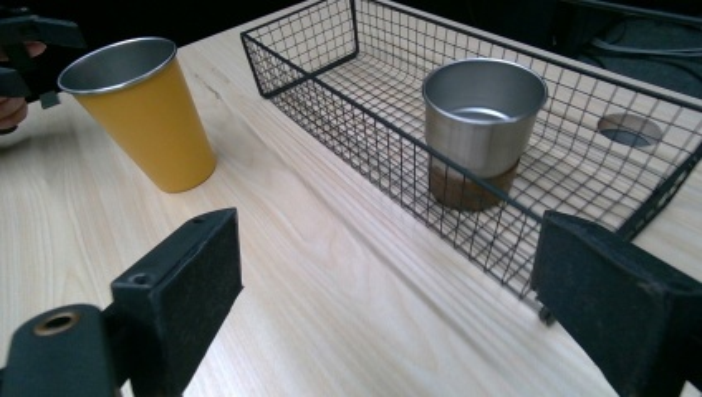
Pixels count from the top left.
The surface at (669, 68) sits 58.3 in from the camera.
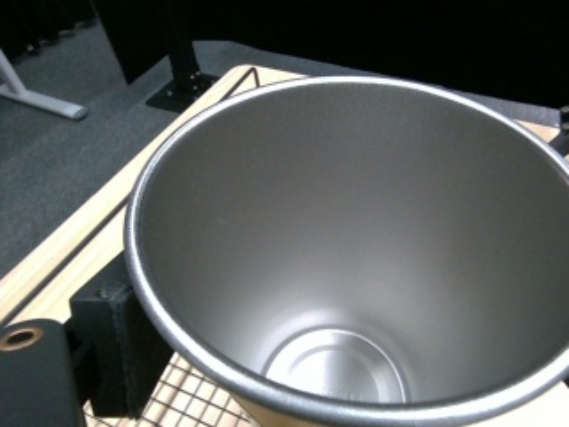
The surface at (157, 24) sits 59.9 in from the camera.
